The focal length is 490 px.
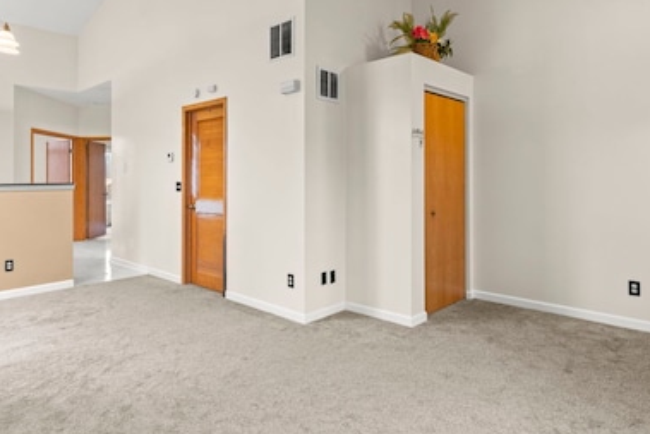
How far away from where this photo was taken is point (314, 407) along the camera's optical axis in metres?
2.66

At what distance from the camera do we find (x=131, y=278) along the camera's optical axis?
5.75 metres

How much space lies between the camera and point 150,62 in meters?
5.80

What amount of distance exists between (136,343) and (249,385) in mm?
1137

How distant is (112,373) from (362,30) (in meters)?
3.44

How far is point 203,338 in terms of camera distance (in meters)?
3.71

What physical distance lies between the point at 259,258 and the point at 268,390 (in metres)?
1.77

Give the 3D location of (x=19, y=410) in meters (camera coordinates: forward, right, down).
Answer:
(2.56, -1.57, 0.99)

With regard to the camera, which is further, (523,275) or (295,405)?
(523,275)

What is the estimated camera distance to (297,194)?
4097mm

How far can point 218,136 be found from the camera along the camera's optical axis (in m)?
4.96

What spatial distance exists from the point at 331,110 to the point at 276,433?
107 inches

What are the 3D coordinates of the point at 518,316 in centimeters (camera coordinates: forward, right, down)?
(437, 167, 85)

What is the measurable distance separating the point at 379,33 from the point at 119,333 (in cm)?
348

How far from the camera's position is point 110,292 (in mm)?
5086

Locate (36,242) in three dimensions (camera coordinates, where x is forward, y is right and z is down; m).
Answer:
(4.97, -2.95, 0.26)

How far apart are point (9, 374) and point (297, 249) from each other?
7.03 ft

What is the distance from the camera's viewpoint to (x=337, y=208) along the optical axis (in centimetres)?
436

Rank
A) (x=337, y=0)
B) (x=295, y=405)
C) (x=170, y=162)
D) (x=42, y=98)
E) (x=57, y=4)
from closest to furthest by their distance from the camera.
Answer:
(x=295, y=405), (x=337, y=0), (x=170, y=162), (x=57, y=4), (x=42, y=98)

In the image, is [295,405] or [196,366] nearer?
[295,405]

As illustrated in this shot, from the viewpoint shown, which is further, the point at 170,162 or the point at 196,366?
the point at 170,162

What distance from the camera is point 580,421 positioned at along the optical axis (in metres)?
2.55

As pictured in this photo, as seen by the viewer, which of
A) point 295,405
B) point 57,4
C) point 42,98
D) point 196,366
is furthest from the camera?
point 42,98
